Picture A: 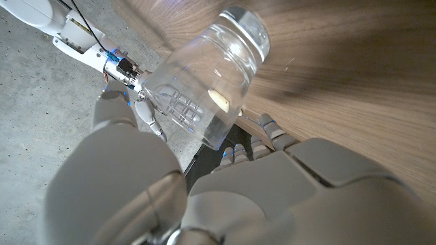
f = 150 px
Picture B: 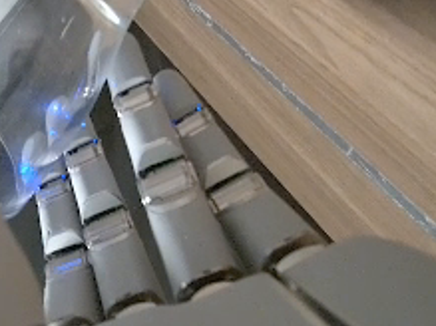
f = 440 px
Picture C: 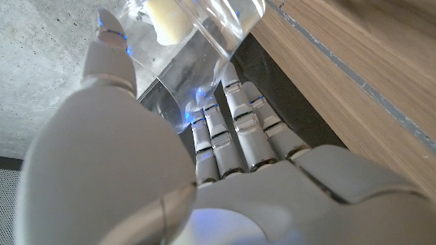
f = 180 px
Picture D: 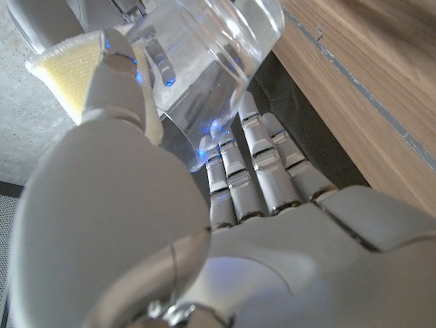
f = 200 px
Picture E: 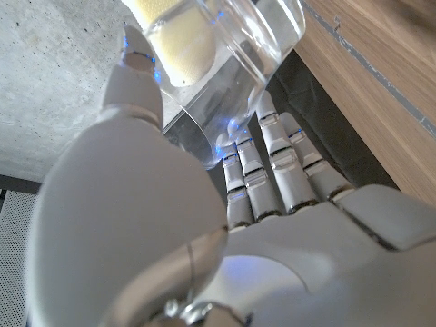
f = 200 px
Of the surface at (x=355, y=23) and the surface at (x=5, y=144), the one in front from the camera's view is the surface at (x=355, y=23).
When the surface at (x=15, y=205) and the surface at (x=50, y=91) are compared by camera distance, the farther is the surface at (x=15, y=205).
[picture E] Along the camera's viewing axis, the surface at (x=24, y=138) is 1.096 m out.
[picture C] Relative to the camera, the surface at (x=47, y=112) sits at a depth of 0.961 m.
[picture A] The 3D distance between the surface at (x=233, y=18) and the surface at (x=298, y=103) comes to 0.127 m.
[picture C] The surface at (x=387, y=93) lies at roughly 0.221 m from the camera.
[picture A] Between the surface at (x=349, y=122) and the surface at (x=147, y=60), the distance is 0.900 m.
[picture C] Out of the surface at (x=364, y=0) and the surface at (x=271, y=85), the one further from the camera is the surface at (x=271, y=85).
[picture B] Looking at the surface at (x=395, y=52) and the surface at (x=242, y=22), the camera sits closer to the surface at (x=395, y=52).
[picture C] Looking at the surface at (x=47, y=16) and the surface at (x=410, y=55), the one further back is the surface at (x=47, y=16).
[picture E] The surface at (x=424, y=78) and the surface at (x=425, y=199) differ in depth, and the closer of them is the surface at (x=424, y=78).
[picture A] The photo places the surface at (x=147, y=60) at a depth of 0.825 m.
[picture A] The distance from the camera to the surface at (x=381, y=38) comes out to 0.081 m.
